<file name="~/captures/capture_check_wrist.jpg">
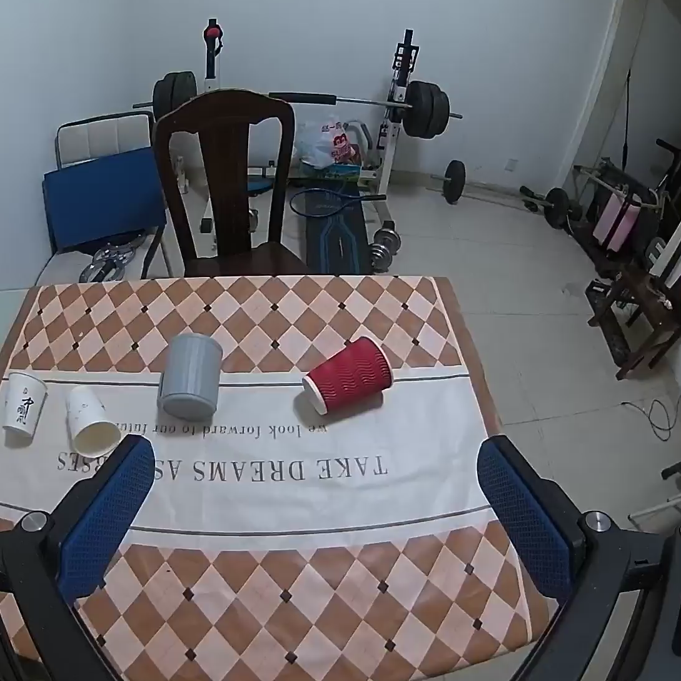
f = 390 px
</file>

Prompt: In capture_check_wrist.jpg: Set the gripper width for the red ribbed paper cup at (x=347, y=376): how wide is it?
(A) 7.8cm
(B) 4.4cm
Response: (A)

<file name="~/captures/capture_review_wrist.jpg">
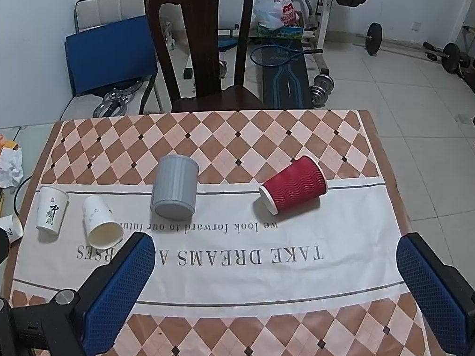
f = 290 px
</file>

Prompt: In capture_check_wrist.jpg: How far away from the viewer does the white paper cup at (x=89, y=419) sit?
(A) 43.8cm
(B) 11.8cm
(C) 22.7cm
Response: (A)

